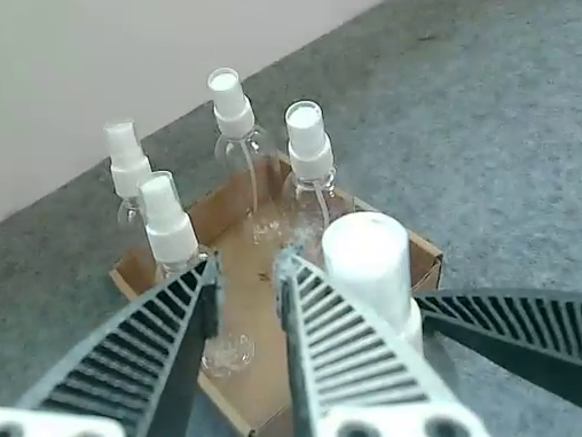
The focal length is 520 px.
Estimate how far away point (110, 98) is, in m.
0.48
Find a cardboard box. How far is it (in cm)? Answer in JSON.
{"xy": [251, 397], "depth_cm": 31.0}
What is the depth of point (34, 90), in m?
0.44
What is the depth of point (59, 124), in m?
0.47
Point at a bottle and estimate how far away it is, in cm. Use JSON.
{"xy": [246, 154], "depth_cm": 33.4}
